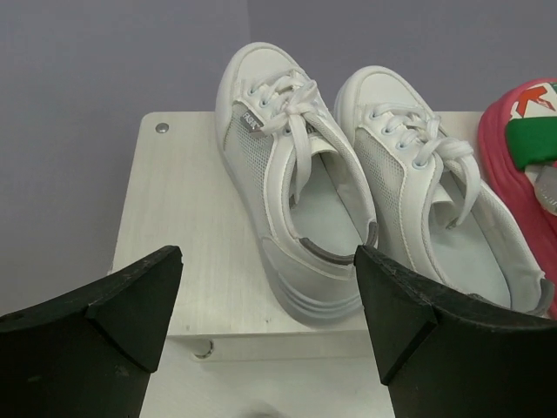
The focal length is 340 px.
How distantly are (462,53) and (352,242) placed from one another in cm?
34.9

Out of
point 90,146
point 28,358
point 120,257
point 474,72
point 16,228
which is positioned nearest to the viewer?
point 28,358

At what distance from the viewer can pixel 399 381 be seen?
0.099 metres

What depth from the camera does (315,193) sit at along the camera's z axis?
0.835ft

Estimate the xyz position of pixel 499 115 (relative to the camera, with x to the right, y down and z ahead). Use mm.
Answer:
(185, -83, 285)

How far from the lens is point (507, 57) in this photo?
41.3 cm

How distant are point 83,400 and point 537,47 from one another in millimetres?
529

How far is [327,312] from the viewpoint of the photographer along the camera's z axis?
0.210 meters

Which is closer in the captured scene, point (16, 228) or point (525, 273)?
point (525, 273)

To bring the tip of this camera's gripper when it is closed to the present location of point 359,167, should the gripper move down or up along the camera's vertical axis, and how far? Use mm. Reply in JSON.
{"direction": "up", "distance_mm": 45}

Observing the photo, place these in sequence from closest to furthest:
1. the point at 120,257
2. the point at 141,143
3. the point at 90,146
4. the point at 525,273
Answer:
the point at 525,273, the point at 120,257, the point at 141,143, the point at 90,146

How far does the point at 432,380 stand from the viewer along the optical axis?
7.7cm

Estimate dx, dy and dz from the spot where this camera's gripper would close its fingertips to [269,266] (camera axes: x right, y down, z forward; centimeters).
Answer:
(-0.2, 2.0, 8.7)

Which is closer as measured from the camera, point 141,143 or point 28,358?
point 28,358

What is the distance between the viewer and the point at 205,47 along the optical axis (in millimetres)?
500

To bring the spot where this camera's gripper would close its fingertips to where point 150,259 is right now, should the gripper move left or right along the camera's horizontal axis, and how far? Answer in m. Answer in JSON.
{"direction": "left", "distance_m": 0.041}

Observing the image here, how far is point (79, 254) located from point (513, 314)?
1.663 ft

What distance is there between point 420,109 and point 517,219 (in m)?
0.112

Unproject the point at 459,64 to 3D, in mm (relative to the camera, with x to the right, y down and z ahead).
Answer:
(236, -198, 446)

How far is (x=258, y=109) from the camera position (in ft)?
0.791

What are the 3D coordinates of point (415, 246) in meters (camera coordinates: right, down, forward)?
(0.075, 0.018, 0.189)

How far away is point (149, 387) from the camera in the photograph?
1.684 ft

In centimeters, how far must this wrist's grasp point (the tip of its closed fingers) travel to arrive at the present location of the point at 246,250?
10.9

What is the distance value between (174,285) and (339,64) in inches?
19.64

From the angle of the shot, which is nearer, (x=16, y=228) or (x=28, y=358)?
(x=28, y=358)

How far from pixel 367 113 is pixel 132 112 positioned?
0.313 meters

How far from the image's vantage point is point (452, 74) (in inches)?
18.18
